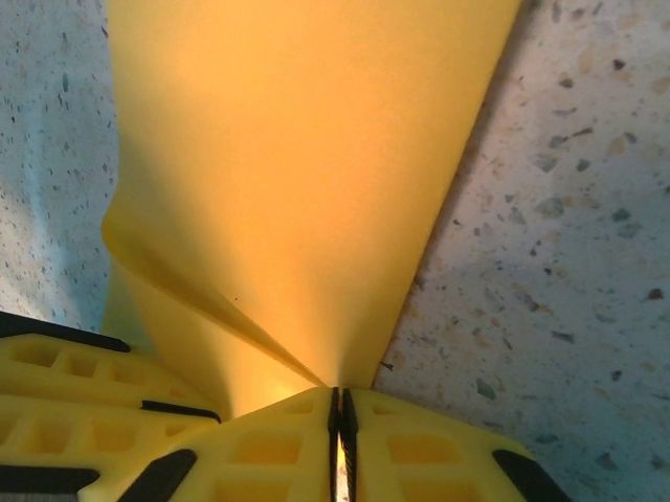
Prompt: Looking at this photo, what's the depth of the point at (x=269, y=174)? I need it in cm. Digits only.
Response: 9.0

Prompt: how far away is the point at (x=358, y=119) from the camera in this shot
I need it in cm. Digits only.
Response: 7.5

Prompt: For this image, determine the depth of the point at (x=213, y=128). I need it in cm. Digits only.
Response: 9.6

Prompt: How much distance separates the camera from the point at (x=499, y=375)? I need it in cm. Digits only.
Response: 7.4

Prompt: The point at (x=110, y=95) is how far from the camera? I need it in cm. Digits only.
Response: 11.6

